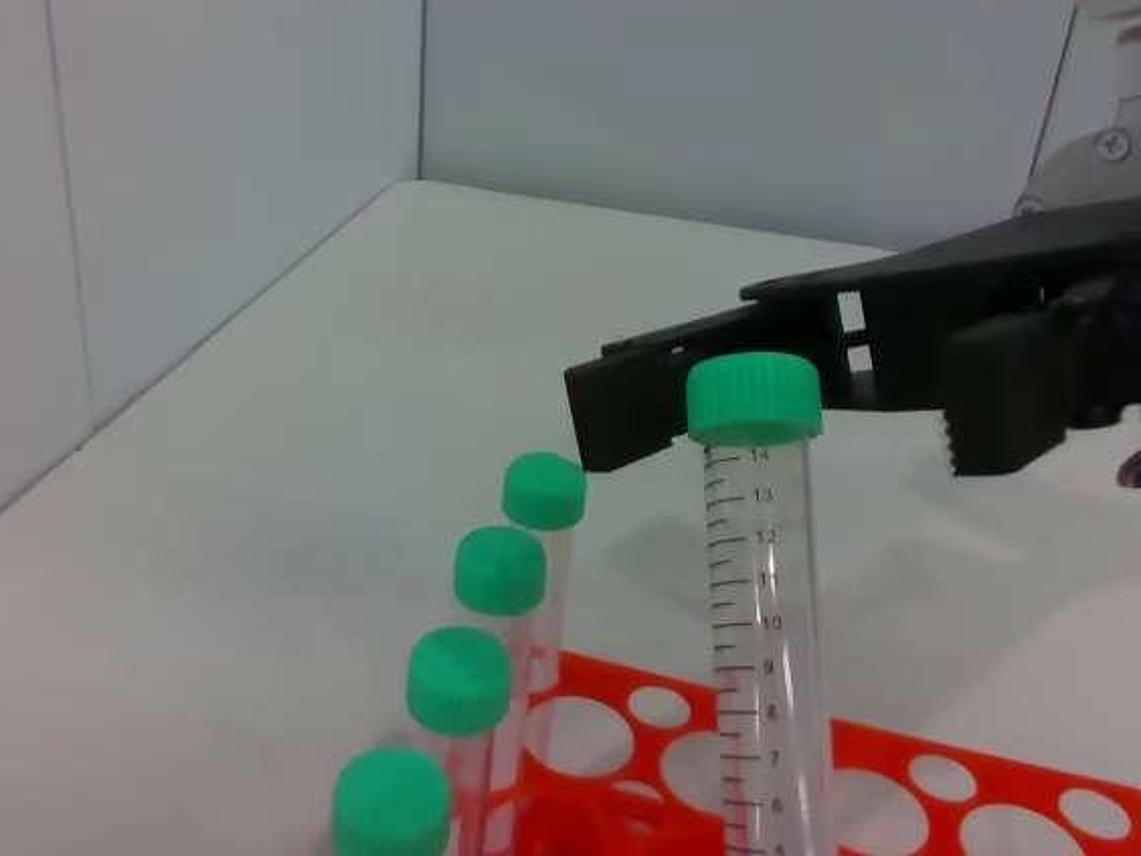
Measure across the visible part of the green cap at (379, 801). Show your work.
Real size ≈ 2.0 cm
Edges: (334, 801), (450, 801)
Apparent size = 450 − 334 = 116 px
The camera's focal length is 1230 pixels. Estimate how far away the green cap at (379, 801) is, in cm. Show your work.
Distance = focal length × real size / apparent size = 1230 × 2.0 / 116 = 21.2 cm
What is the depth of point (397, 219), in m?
0.758
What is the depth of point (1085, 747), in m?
0.397
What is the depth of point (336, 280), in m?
0.674
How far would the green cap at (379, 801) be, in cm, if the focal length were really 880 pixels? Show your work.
Distance = focal length × real size / apparent size = 880 × 2.0 / 116 = 15.2 cm
